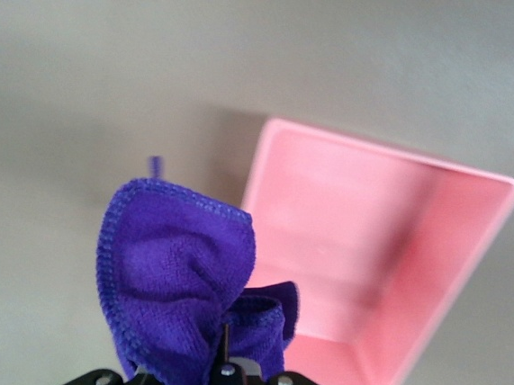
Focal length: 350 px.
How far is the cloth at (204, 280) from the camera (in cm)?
13.5
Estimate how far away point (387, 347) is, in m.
0.45
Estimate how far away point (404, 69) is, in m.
0.37
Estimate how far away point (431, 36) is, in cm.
35.4
